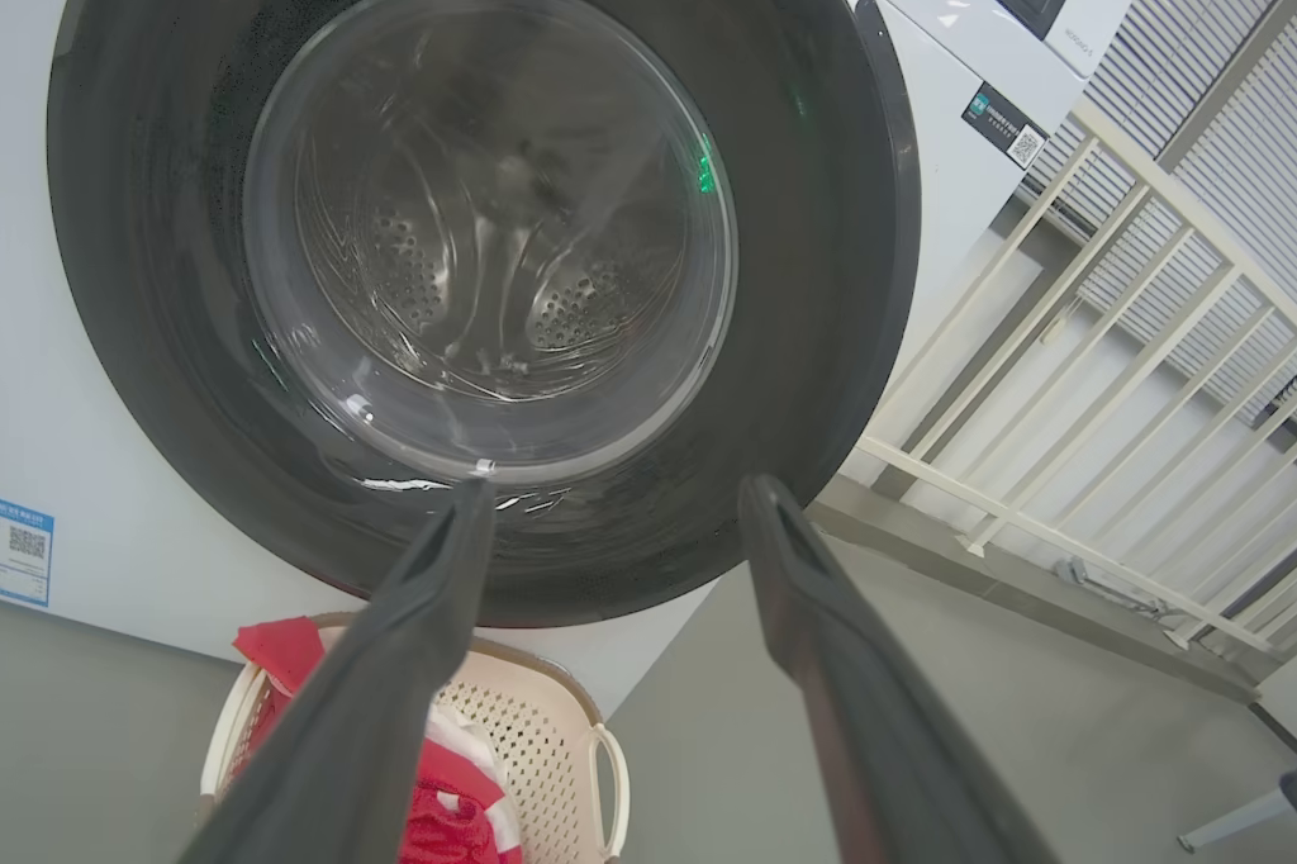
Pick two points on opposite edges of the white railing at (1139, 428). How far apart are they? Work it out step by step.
Actual size ≈ 96.2 cm
Edges: (1024, 553), (1273, 283)
Size in the image = √((1273 − 1024)² + (553 − 283)²) = 367 px
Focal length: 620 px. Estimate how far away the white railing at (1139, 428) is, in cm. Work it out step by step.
Distance from the camera = focal length × actual size / size in the image = 620 × 96.2 / 367 = 162.5 cm
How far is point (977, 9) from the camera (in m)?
0.363
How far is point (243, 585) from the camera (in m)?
0.515
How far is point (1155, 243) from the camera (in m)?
1.470
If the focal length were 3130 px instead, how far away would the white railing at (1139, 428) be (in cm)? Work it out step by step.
Distance from the camera = focal length × actual size / size in the image = 3130 × 96.2 / 367 = 820.5 cm
